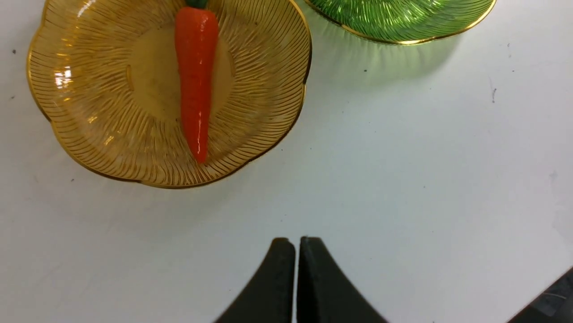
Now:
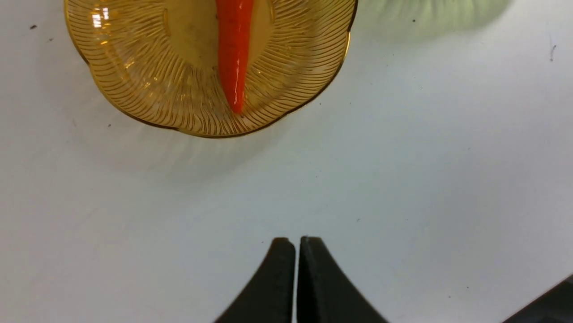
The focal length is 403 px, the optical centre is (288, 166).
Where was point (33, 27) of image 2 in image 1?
out of view
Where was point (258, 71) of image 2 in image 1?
[221, 121]
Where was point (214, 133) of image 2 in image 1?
[177, 183]
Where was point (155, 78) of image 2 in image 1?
[118, 131]
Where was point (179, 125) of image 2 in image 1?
[142, 178]
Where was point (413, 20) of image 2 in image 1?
[365, 70]
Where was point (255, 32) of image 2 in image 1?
[216, 85]
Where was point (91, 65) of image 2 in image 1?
[53, 122]
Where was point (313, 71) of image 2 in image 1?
[274, 119]
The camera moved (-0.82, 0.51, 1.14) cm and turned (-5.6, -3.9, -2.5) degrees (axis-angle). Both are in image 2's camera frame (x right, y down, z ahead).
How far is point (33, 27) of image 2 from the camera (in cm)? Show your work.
In image 1: out of view, so can't triangulate
Depth ≈ 38.1 cm
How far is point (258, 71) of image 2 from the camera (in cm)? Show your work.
In image 1: (221, 121)
Lens distortion: small
With the camera's turn undone = (221, 121) rotated by (5.6, 3.9, 2.5) degrees = (251, 79)
Parallax in y = 79 - 71 = 8 px, too small to triangulate
Depth ≈ 37.8 cm
